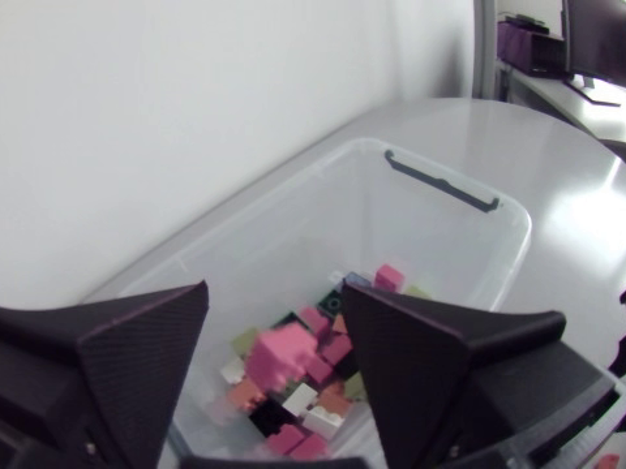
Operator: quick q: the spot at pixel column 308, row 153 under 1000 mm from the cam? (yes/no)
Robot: Yes.
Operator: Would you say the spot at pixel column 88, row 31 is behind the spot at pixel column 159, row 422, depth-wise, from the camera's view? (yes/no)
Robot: Yes.
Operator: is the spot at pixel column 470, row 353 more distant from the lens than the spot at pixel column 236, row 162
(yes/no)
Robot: No.
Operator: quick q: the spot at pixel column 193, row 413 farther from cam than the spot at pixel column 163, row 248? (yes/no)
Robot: No.
